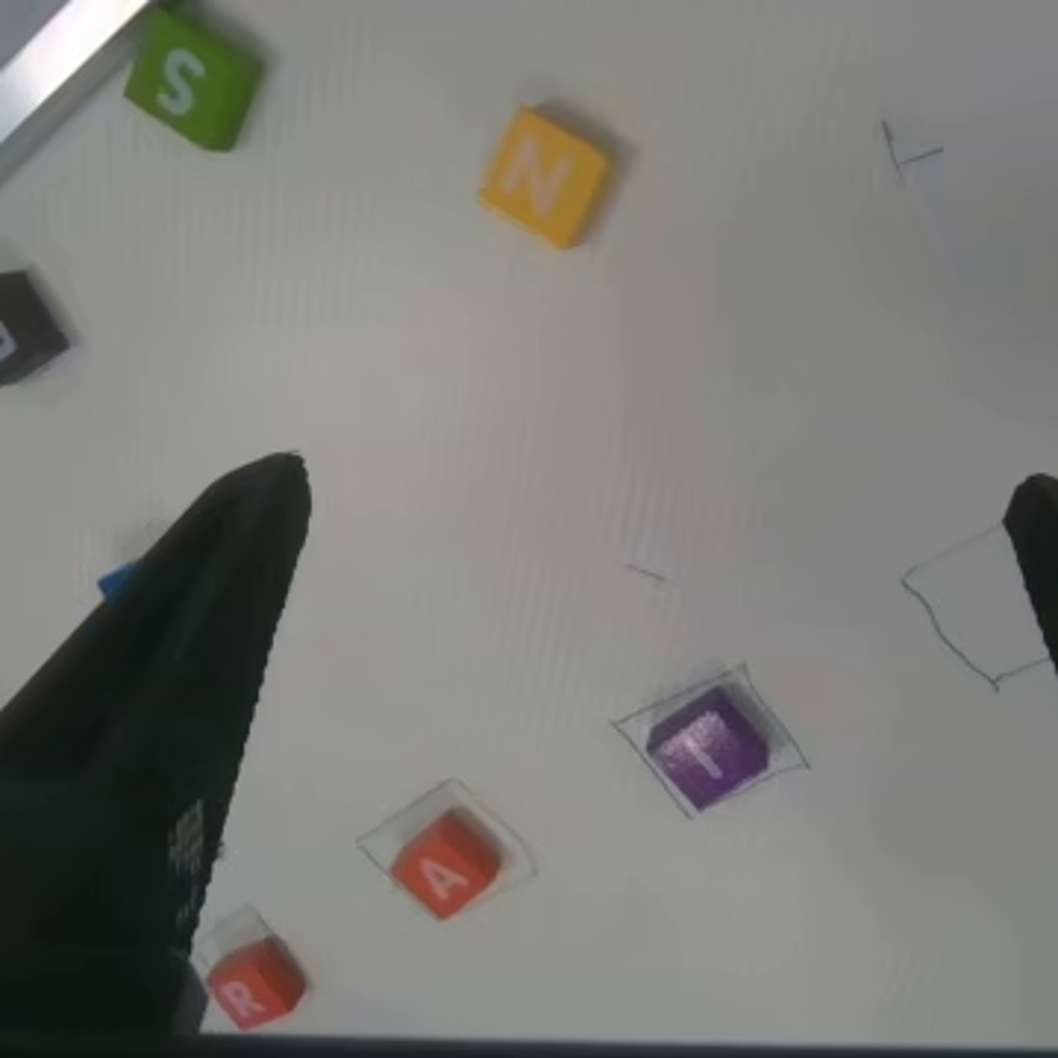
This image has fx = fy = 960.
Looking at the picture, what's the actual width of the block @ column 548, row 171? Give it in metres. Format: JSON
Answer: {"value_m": 0.031}
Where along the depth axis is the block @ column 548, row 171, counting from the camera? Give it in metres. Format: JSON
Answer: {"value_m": 0.267}
